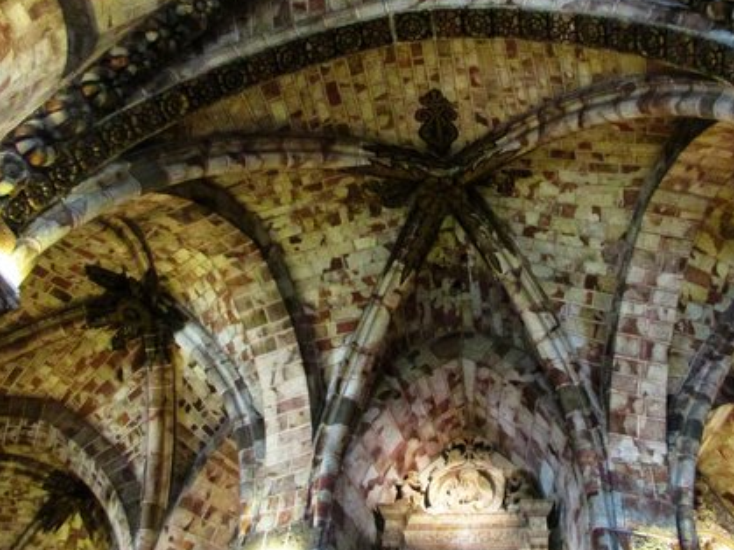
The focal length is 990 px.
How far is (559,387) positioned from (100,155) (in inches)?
149

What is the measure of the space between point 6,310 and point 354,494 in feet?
11.8

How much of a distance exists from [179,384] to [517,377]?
330 centimetres

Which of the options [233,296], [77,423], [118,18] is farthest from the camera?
[77,423]

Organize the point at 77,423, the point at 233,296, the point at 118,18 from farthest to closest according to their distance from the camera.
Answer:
the point at 77,423, the point at 233,296, the point at 118,18

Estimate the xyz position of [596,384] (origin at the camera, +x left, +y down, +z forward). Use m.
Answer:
(-1.78, 0.85, 7.59)

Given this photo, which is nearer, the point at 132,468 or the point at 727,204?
the point at 727,204

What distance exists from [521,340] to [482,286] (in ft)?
1.85

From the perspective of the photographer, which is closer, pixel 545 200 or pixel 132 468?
pixel 545 200

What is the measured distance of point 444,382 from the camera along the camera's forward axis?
336 inches

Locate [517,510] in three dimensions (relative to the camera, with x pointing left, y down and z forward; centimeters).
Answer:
(-121, 189, 797)

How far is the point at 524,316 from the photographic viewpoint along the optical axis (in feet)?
26.1

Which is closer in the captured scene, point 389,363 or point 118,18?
point 118,18

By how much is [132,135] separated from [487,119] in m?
2.79

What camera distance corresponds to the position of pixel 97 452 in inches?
388

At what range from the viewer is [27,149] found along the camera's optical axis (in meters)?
5.72

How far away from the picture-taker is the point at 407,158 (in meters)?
7.91

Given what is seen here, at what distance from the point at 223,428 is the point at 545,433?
309 cm

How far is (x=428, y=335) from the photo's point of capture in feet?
28.4

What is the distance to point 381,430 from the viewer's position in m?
8.25

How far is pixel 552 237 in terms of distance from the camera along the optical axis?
8048 millimetres

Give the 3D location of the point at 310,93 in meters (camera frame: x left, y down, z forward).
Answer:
(0.43, -1.39, 7.54)

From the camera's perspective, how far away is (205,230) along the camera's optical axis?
8238mm
